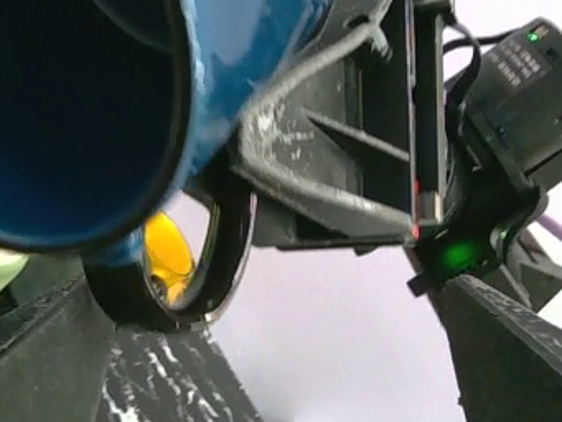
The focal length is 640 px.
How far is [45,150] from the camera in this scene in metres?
0.135

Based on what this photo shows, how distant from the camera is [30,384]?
98 mm

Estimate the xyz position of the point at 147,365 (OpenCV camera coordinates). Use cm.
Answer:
(-13.4, 15.4, 64.6)

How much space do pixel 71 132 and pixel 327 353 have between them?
735 millimetres

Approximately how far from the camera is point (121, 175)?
4.96 inches

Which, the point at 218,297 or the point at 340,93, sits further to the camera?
the point at 340,93

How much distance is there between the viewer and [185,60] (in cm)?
8.3

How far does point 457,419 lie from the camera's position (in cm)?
81.0

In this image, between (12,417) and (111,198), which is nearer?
(12,417)

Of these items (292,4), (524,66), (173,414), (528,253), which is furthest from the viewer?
(173,414)

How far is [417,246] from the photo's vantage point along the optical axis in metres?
0.330

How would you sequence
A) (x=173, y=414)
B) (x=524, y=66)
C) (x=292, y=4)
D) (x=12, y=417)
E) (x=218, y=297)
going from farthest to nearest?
(x=173, y=414) → (x=524, y=66) → (x=218, y=297) → (x=292, y=4) → (x=12, y=417)

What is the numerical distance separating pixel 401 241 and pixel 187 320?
0.089 meters

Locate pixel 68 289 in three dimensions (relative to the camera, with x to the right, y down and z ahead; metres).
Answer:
(-0.042, 0.015, 0.127)

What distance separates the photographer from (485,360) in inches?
4.67

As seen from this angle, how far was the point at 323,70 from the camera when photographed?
18.2cm

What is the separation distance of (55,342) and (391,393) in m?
0.770

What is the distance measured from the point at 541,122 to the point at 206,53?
224 mm

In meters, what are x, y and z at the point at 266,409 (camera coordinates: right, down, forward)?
(-0.020, 0.266, 0.861)

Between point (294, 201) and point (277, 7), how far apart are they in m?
0.063

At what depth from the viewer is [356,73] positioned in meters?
0.209

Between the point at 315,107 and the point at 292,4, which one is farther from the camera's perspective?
the point at 315,107

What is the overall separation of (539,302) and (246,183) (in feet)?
0.779
